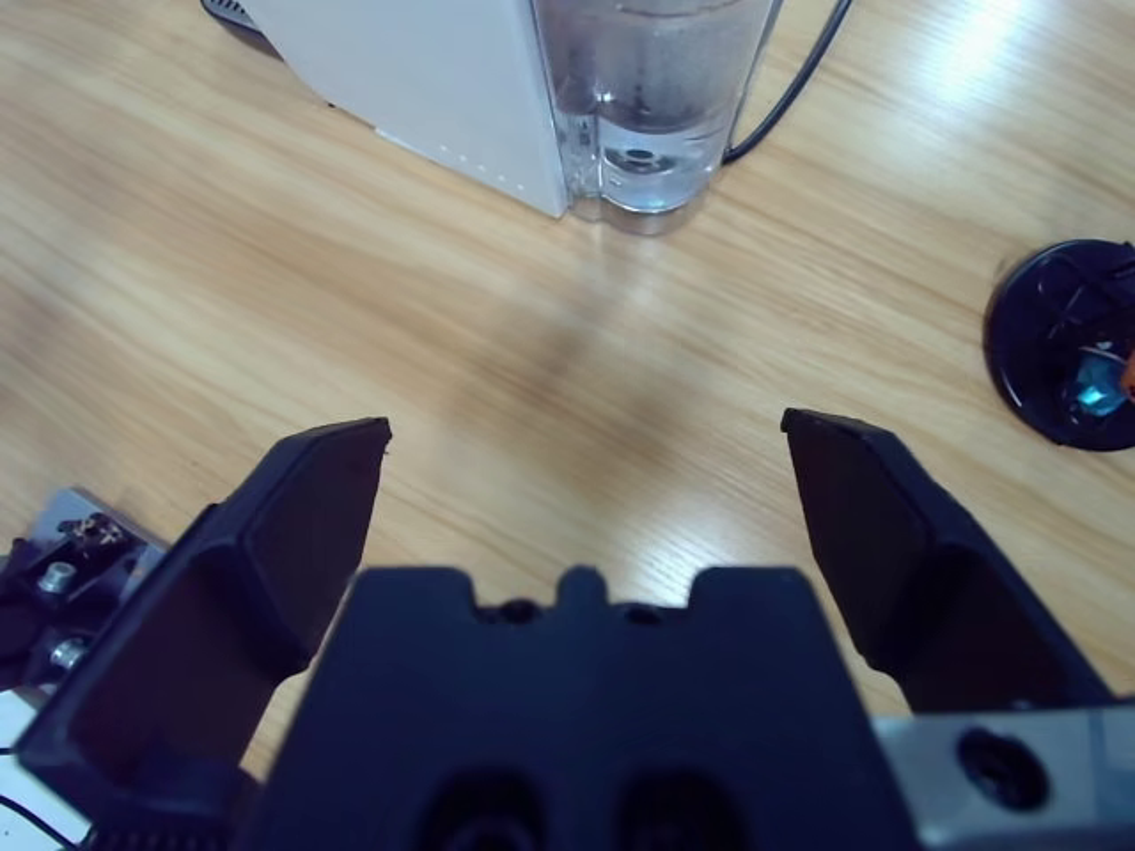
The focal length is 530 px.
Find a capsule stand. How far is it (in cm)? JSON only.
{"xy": [1064, 346], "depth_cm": 25.5}
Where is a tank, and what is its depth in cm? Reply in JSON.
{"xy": [648, 107], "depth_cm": 19.3}
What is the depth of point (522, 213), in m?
0.299
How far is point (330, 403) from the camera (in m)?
0.300
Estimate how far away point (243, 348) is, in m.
0.306
